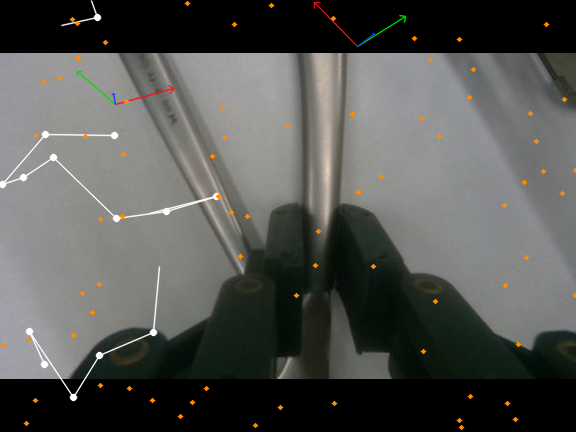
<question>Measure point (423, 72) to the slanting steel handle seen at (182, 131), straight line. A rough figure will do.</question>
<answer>3 inches</answer>
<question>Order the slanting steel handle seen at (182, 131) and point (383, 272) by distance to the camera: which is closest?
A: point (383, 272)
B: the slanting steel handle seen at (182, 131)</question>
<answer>A: point (383, 272)</answer>
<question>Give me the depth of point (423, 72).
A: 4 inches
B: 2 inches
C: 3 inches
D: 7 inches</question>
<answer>A: 4 inches</answer>
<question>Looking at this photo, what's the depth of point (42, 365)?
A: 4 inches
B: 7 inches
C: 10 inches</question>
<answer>A: 4 inches</answer>
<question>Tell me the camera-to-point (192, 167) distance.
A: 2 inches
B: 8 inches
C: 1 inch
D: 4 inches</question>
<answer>D: 4 inches</answer>
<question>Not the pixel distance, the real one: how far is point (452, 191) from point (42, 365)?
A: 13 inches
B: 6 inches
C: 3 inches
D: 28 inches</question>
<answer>B: 6 inches</answer>
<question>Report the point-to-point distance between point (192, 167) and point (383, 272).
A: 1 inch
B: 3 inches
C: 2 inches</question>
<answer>B: 3 inches</answer>
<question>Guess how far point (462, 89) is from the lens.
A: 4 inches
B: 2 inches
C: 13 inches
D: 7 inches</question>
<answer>A: 4 inches</answer>
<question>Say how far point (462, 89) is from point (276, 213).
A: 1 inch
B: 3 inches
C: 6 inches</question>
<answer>B: 3 inches</answer>
